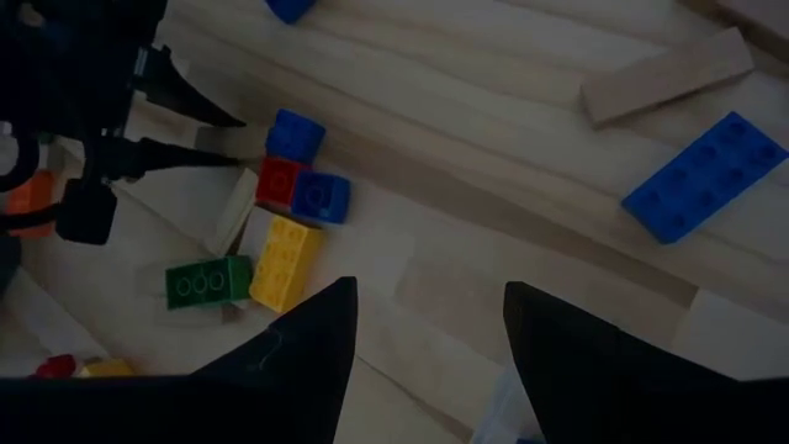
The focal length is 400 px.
**Tap the small blue brick at (735, 154) on its right side, camera view. Does the small blue brick at (735, 154) end up closer or farther, relative to the red block at (280, 170)?**
closer

**If this photo were turned upside down, would the small blue brick at (735, 154) show up to the left or right of the green brick at (210, 283)?**
left

**At a constant speed, which of the small blue brick at (735, 154) or the green brick at (210, 283) would the camera reach later if heading straight for it?**
the green brick

**If you stood in front of the camera, facing it, which way, left or right, would you turn your head to look straight at the green brick at (210, 283)?**
right

**Does the small blue brick at (735, 154) fail to be nearer the lens than the red block at (280, 170)?**
no

